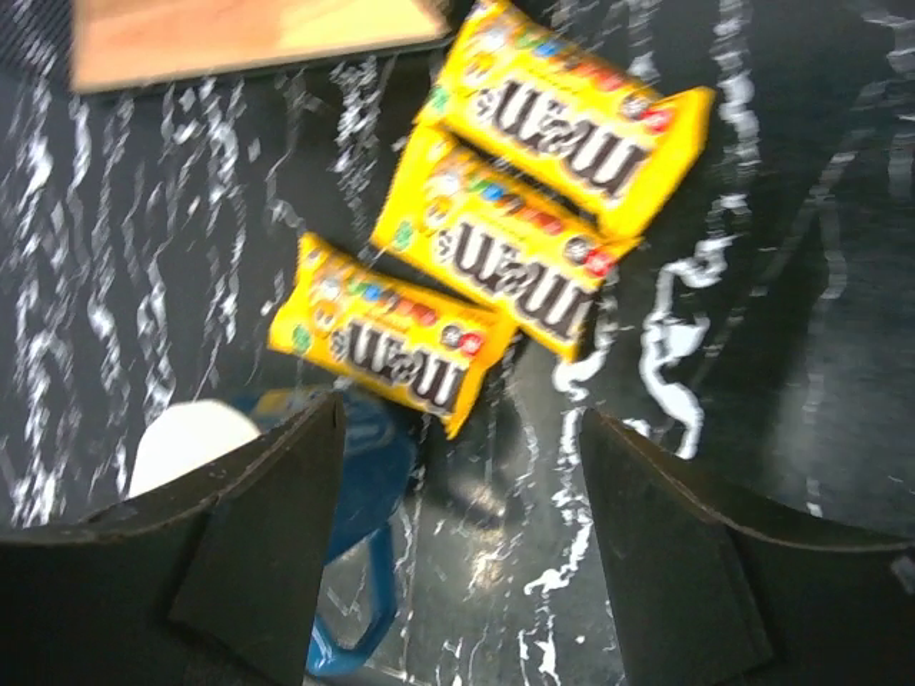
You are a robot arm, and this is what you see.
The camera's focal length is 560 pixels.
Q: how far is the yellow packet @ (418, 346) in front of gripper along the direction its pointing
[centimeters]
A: 10
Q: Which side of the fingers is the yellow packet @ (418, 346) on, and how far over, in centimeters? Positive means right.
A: -2
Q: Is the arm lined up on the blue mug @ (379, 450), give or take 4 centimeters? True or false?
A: false
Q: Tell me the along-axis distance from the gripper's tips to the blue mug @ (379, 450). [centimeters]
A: 5
